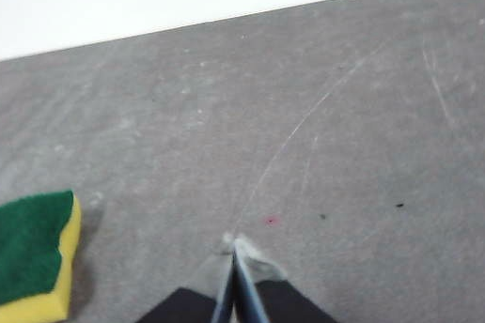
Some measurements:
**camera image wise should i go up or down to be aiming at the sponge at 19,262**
Down

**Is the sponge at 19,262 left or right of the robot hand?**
Left

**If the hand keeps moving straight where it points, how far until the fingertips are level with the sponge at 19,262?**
4.7 inches

